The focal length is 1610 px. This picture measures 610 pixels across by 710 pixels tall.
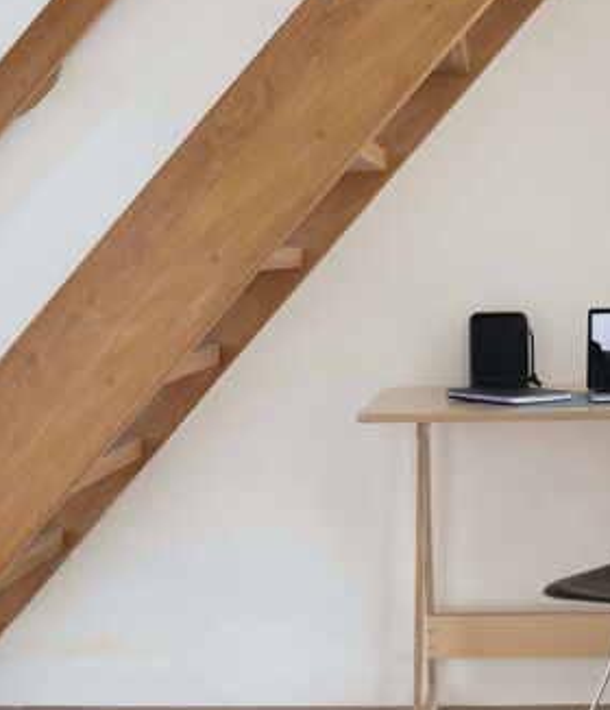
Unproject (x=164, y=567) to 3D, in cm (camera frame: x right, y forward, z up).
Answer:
(-35, 404, -53)

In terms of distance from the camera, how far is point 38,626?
409 centimetres

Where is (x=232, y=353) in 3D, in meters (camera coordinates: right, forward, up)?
(-0.18, 3.90, 0.00)

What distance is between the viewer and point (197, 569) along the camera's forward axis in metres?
4.04

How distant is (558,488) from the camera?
12.9 feet

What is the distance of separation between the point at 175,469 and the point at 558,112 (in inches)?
50.8

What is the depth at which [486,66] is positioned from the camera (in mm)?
3848

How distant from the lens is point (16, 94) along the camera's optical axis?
3.54m

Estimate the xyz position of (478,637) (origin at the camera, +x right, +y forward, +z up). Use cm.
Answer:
(39, 367, -64)

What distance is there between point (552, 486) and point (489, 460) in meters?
0.17

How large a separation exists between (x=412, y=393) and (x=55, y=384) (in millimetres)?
1130

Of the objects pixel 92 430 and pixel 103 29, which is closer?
pixel 92 430

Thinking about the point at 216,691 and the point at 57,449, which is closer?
the point at 57,449

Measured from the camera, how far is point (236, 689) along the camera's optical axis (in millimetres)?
4002

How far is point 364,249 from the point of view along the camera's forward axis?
3931 millimetres

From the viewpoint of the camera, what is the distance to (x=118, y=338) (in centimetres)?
285

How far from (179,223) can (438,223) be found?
1.22 meters

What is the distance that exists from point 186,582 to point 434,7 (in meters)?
1.80

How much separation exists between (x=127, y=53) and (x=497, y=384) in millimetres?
1220

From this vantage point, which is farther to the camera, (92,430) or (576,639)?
(576,639)

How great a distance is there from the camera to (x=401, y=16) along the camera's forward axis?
278 cm
